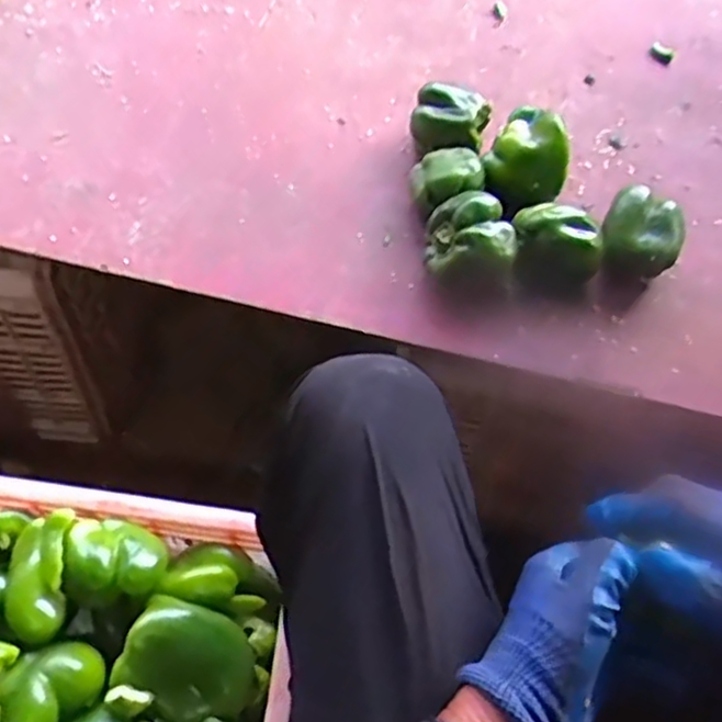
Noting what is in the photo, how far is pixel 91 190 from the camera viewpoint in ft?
2.234

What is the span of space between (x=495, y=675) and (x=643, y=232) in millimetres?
415

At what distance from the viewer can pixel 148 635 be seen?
1.751 ft

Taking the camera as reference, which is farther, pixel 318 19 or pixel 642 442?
pixel 318 19

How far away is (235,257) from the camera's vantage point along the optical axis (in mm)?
665

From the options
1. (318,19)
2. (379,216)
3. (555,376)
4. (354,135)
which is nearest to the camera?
(555,376)

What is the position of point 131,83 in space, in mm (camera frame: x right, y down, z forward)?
(-238, -286, 776)

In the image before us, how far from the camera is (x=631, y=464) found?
27.46 inches

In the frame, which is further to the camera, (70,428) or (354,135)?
(70,428)

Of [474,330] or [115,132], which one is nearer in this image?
[474,330]

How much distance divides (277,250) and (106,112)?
0.803 ft

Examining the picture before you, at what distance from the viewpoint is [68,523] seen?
22.72 inches

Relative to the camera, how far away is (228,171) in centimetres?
71.2

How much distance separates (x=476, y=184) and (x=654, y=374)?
0.725 ft

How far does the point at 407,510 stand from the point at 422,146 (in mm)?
411

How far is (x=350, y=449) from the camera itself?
0.436m

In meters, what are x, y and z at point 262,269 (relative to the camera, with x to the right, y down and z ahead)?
(-0.086, -0.080, 0.657)

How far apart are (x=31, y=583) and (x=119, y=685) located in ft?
0.333

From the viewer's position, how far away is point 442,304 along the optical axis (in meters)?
0.626

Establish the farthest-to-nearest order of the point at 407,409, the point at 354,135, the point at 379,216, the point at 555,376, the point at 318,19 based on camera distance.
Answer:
1. the point at 318,19
2. the point at 354,135
3. the point at 379,216
4. the point at 555,376
5. the point at 407,409

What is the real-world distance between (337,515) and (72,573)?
0.807ft

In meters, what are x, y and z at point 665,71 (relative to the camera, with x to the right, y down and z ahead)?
(0.379, -0.360, 0.934)

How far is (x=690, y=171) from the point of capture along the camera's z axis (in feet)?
2.523
